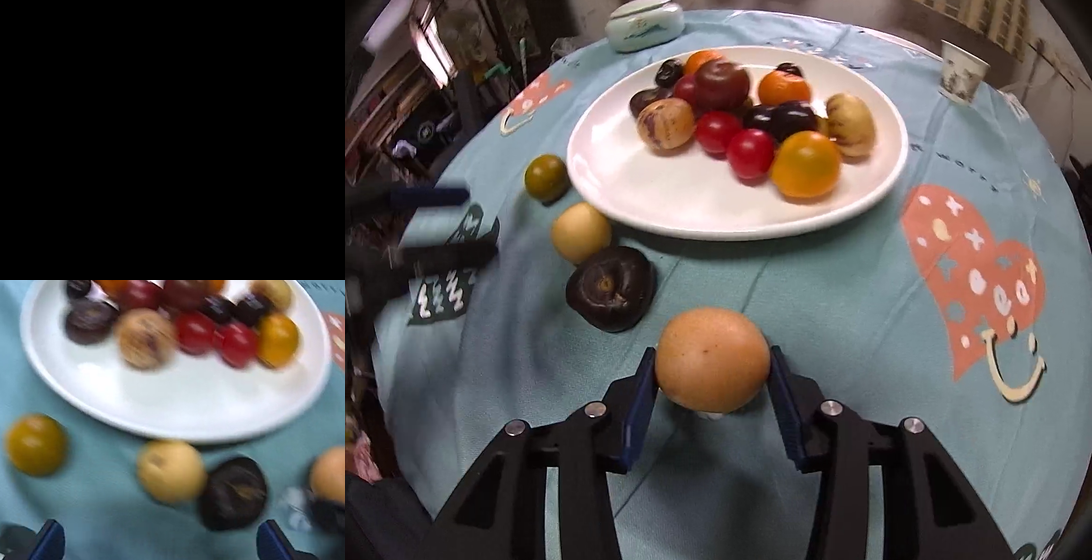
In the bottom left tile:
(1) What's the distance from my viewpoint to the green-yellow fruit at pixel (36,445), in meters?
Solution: roughly 0.161 m
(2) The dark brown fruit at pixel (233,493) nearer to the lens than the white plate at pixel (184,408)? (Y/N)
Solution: Y
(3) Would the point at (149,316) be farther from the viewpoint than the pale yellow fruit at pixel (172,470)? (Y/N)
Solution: Y
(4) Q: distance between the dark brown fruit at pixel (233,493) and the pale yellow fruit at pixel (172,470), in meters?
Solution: roughly 0.041 m
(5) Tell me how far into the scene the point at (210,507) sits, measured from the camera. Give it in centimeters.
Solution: roughly 16.7 cm
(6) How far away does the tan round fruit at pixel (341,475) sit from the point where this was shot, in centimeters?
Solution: roughly 16.1 cm
